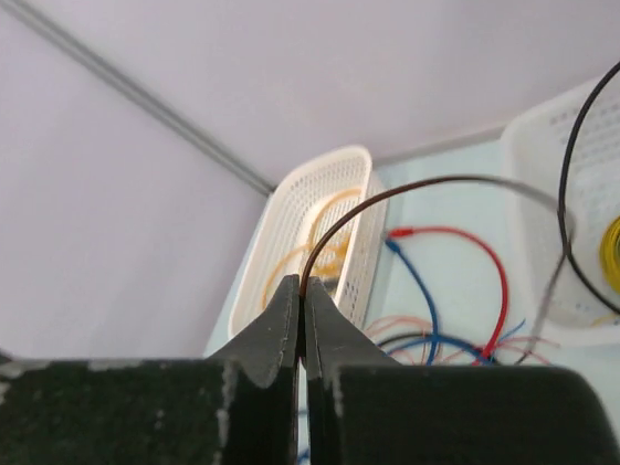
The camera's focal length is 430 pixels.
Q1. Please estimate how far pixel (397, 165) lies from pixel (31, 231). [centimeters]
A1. approximately 63.9 cm

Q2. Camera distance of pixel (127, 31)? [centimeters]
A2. approximately 72.4 cm

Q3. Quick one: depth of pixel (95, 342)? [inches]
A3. approximately 31.0 in

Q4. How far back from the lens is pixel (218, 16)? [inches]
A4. approximately 24.7 in

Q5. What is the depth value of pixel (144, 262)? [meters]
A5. approximately 0.855 m

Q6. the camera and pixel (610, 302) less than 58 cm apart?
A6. yep

